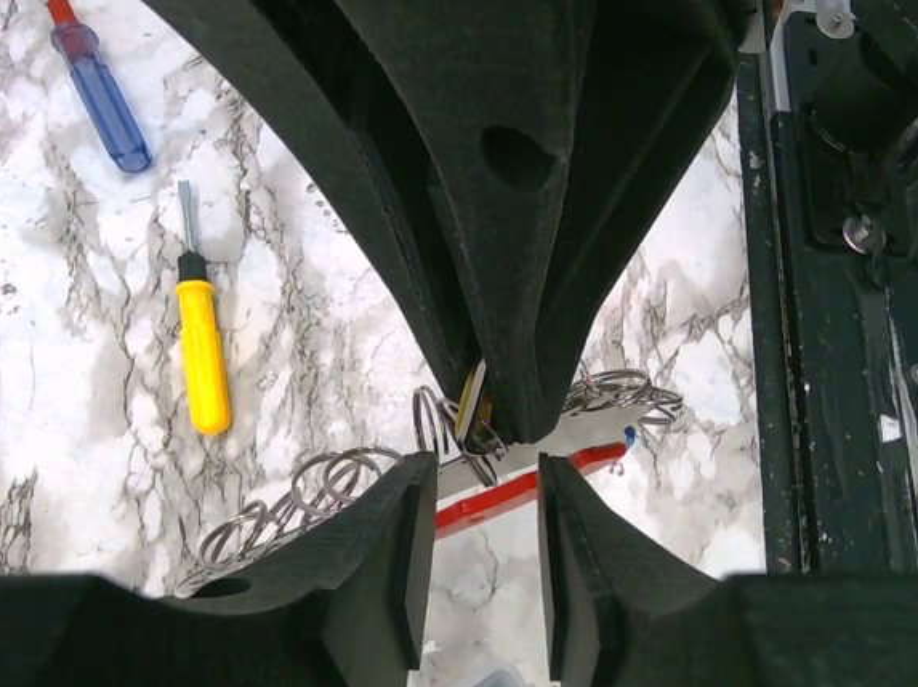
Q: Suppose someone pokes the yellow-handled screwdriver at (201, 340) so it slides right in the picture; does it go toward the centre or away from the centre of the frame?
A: toward the centre
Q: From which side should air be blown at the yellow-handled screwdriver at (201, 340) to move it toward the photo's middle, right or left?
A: left
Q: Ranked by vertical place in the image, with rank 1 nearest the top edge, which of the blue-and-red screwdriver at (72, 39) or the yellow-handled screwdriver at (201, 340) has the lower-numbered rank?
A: the blue-and-red screwdriver
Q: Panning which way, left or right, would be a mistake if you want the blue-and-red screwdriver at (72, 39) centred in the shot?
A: right
